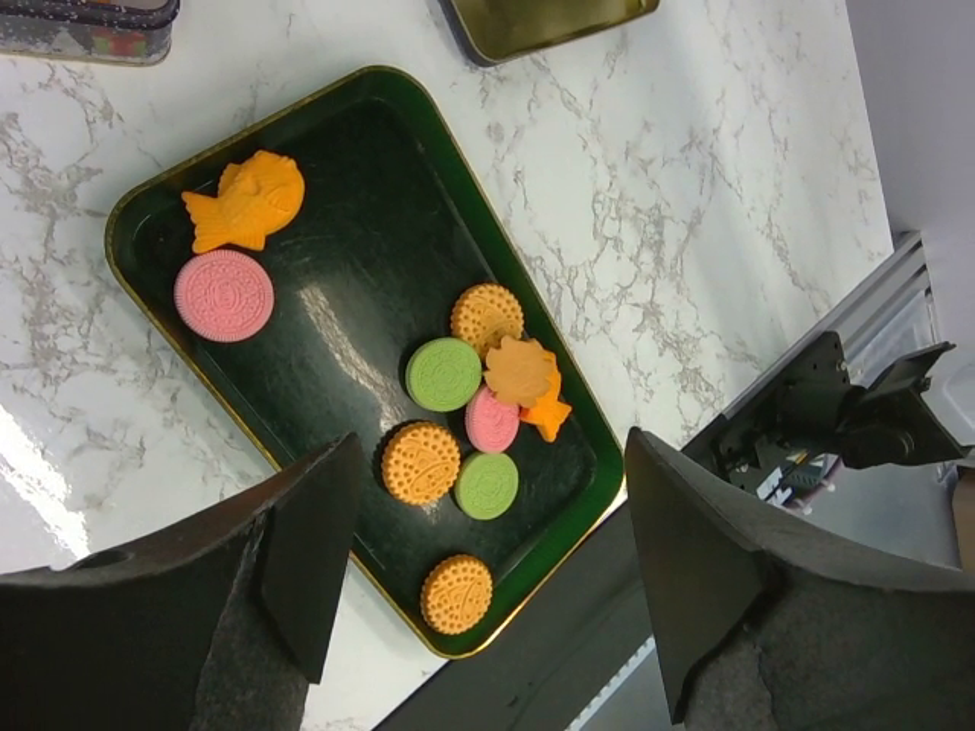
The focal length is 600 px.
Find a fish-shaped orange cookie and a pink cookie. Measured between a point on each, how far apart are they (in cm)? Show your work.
Fish-shaped orange cookie: pixel (259, 198), depth ~ 28.2 cm
Pink cookie: pixel (224, 293), depth ~ 28.7 cm
Gap in the image plane ~ 4.8 cm
Depth gap = 28.7 - 28.2 = 0.5 cm
Distance = sqrt(gap in the image plane**2 + depth gap**2) = sqrt(4.8**2 + 0.5**2) = 4.8 cm
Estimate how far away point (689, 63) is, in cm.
45.9
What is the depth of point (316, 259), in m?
0.317
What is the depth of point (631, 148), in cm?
43.3
